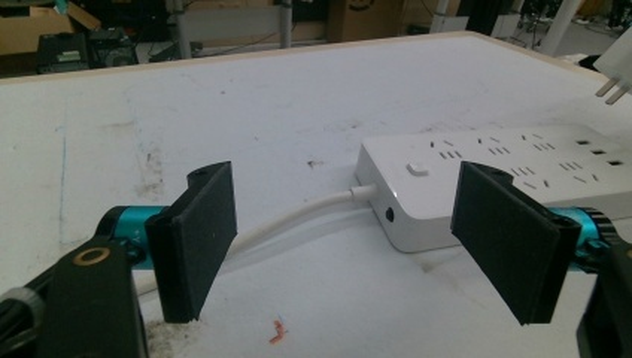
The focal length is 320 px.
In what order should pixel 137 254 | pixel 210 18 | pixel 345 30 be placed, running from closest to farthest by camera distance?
pixel 137 254 → pixel 210 18 → pixel 345 30

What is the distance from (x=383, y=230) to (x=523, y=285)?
0.446ft

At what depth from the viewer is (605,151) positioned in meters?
0.252

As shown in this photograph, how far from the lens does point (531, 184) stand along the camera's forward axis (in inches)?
8.37

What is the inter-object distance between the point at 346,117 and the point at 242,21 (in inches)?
69.95

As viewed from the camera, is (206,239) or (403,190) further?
(403,190)

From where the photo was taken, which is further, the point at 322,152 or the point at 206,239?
the point at 322,152

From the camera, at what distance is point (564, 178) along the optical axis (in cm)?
22.0

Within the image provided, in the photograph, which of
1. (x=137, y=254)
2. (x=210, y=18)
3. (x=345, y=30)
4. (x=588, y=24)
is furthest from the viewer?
(x=588, y=24)

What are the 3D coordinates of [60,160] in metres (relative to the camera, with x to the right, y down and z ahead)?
(-0.196, -0.014, 0.245)

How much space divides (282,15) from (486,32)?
1.098 m

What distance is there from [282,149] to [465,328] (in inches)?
7.24

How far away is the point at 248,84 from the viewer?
1.230 feet

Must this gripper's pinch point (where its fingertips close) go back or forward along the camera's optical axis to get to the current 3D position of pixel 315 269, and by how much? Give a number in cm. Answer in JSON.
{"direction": "forward", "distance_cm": 7.2}

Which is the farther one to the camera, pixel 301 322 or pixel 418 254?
pixel 418 254

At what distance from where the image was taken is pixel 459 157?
23.2 centimetres

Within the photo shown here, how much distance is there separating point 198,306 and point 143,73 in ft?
1.256

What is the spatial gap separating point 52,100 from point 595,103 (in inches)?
24.32

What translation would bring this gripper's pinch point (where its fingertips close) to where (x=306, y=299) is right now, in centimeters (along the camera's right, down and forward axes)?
(-1.5, 5.6, 5.7)

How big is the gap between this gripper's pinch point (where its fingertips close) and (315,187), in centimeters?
12.8

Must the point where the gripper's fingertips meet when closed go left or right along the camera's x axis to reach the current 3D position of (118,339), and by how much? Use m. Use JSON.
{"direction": "left", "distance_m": 0.037}

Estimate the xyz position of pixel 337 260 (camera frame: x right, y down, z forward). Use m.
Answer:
(0.012, 0.048, 0.191)

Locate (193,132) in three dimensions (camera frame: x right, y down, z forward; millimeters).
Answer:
(-110, -42, 288)

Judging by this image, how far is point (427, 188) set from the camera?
0.201 meters

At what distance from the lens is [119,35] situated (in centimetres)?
151.6

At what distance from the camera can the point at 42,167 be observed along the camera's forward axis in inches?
9.37

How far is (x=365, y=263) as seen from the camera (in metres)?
0.191
